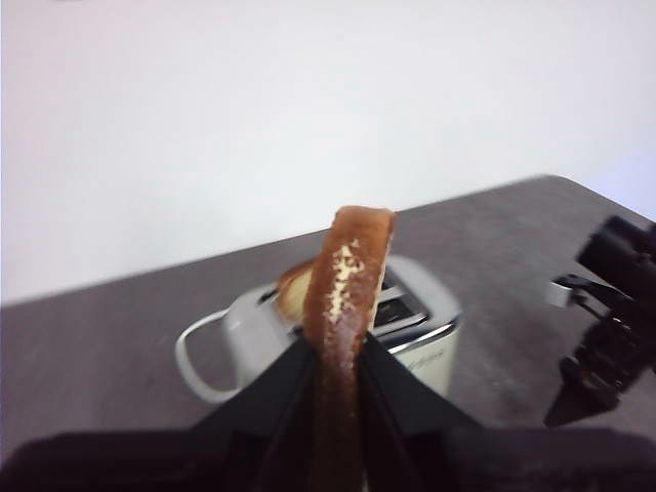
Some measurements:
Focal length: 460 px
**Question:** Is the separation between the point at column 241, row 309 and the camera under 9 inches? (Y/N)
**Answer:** N

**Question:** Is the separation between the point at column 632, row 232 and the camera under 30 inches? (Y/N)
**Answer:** Y

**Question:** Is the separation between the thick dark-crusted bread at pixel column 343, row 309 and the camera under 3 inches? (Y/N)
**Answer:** N

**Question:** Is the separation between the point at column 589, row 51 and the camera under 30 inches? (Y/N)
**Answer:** N

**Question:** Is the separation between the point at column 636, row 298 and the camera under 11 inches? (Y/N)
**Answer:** N

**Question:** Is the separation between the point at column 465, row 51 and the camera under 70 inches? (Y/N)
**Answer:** Y

